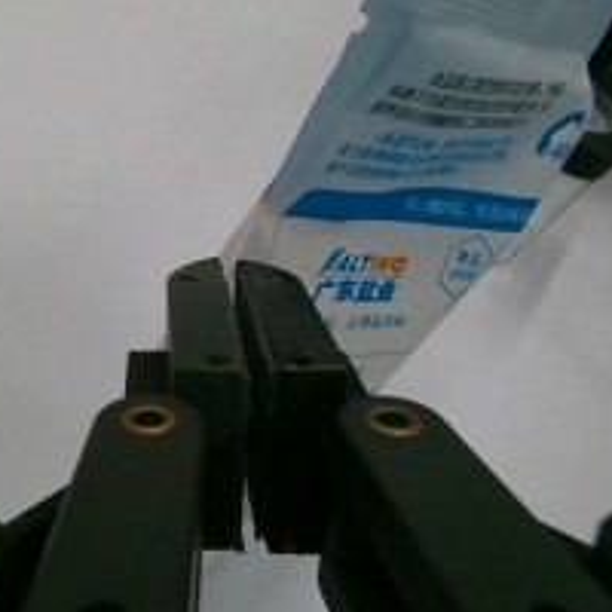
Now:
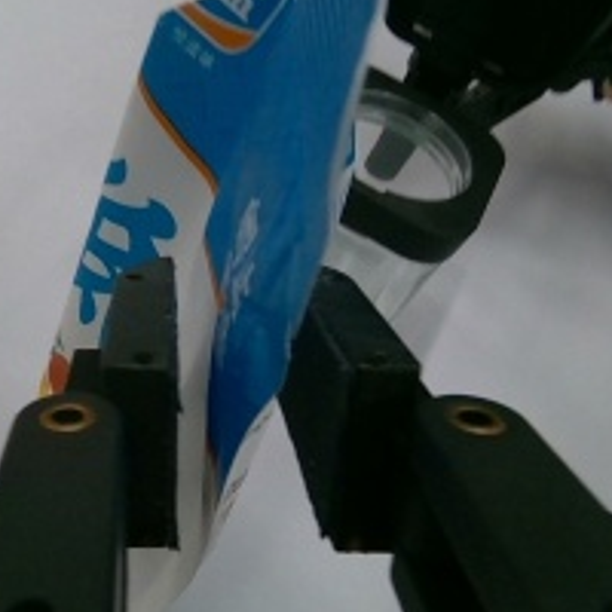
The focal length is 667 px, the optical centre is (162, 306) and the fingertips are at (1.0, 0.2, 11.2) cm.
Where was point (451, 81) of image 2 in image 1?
[603, 58]
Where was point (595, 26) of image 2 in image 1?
out of view
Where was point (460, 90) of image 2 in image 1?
[608, 65]
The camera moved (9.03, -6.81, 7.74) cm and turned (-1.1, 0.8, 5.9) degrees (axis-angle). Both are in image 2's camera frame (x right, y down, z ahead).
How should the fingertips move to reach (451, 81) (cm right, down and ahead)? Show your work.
Same point in image 1: (603, 58)
Lens distortion: small
With the camera's turn undone = (603, 58) rotated by (1.1, -0.8, -5.9) degrees = (565, 2)
Disparity in x = 565 - 451 = 114 px
Pixels from centre = 565 - 162 = 403 px
Depth = (focal length * move right - pixels from centre * move ahead) / disparity = (667 * 9.03 - 403 * 7.74) / 114 = (6023.01 - 3119.22) / 114 = 2903.79 / 114 = 25.5 cm
Right of the camera: about 11.1 cm
Down from the camera: about -8.7 cm
From the fingertips = (right, down, depth) - fingertips = (11.1, -8.7, 25.5) - (1.0, 0.2, 11.2) = (10.1, -8.9, 14.3) cm
Is that point where the fingertips would close? no
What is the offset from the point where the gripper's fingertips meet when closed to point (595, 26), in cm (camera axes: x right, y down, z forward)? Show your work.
Same point in image 1: out of view, so can't triangulate
Depth: about 22.8 cm
Right of the camera: about 15.0 cm
Down from the camera: about -9.7 cm
From the fingertips = (right, down, depth) - fingertips = (15.0, -9.7, 22.8) - (1.0, 0.2, 11.2) = (14.0, -9.9, 11.6) cm
Is that point where the fingertips would close? no
